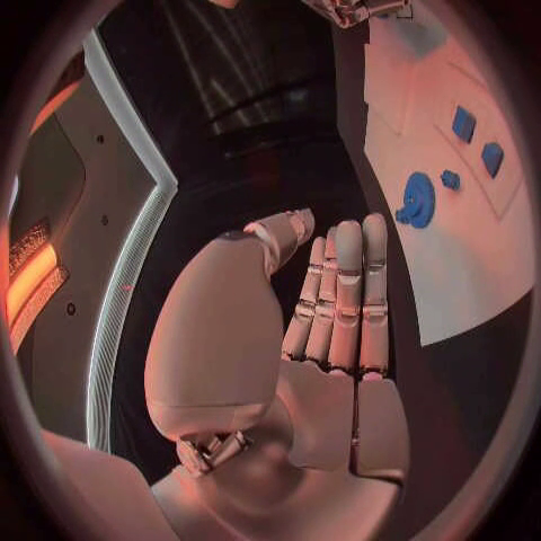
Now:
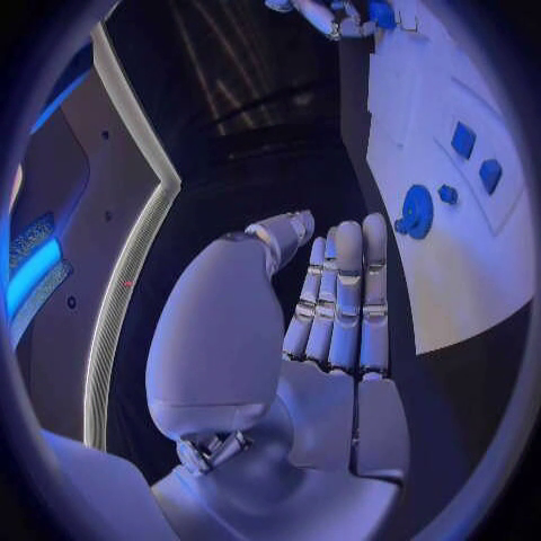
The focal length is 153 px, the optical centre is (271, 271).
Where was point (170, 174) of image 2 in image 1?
[167, 175]
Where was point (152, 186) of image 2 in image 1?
[149, 188]
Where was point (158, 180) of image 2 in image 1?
[154, 182]
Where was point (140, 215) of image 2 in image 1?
[137, 218]
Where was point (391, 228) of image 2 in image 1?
[392, 219]
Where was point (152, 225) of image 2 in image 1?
[150, 228]
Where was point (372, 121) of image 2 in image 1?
[369, 111]
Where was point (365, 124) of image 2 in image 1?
[362, 115]
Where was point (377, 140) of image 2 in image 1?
[374, 130]
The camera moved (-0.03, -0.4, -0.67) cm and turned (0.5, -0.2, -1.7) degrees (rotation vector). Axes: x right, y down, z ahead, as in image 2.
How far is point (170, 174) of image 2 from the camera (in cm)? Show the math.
Same point in image 1: (167, 175)
Lens distortion: too large to triangulate
Depth ~ 126.1 cm
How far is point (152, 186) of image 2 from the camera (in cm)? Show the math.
Same point in image 1: (149, 188)
Lens distortion: too large to triangulate
Depth ~ 112.5 cm
